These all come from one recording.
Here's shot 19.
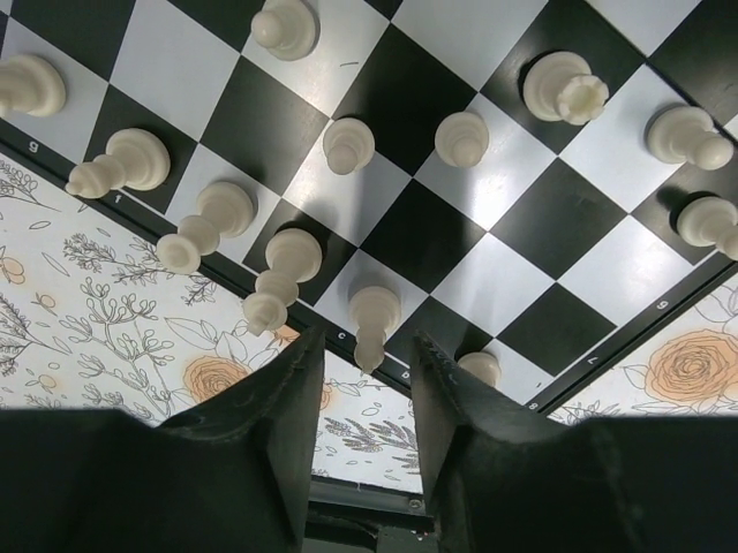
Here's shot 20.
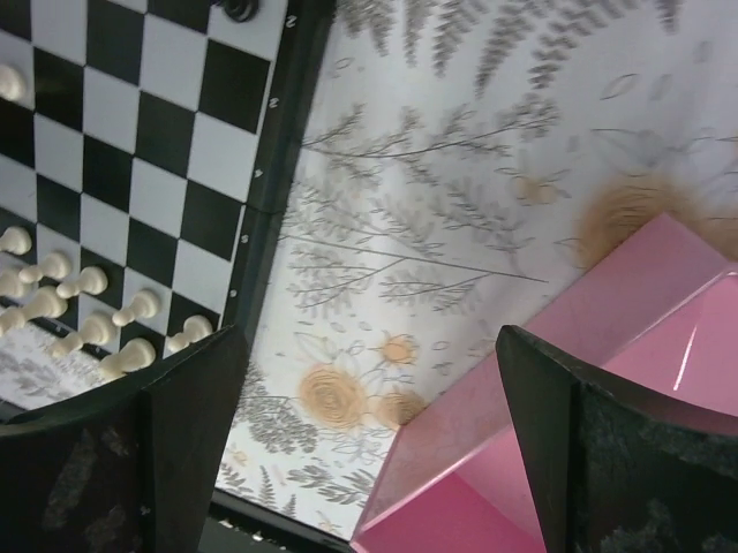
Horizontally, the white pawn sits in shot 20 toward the left.
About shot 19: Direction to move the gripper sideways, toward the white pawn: right.
